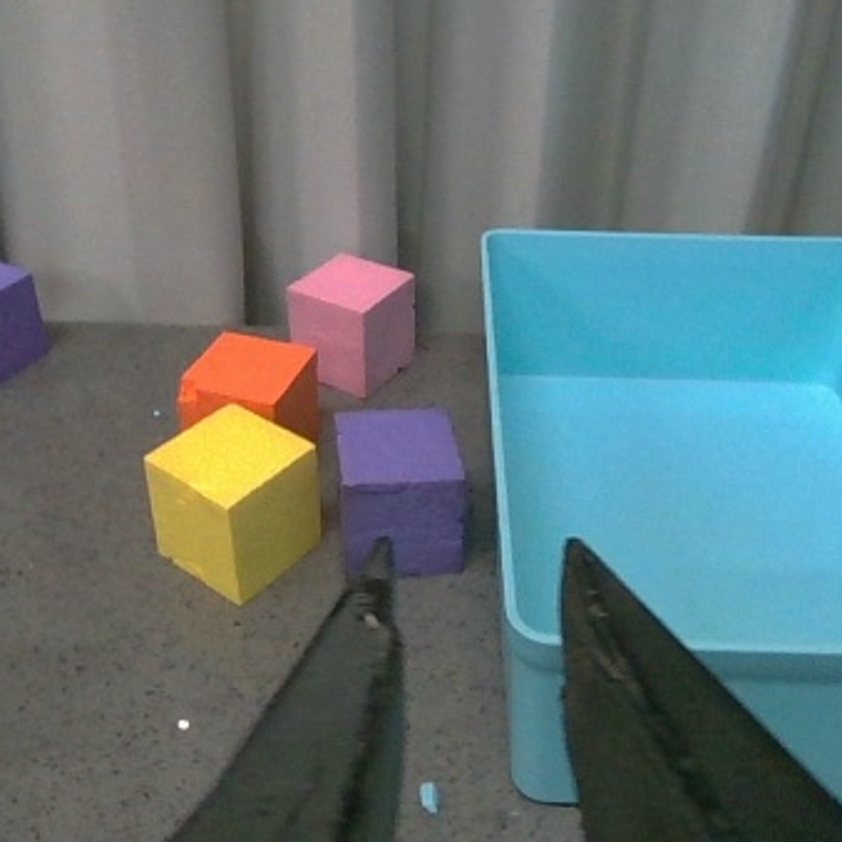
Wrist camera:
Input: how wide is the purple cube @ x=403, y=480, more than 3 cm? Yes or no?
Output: yes
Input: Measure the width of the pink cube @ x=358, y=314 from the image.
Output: 8.0 cm
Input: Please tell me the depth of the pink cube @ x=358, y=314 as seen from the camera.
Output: 60.2 cm
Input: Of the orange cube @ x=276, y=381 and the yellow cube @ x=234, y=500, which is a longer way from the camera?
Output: the orange cube
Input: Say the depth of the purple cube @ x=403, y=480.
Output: 45.5 cm
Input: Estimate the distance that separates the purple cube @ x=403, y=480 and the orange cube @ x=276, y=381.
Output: 10.7 cm
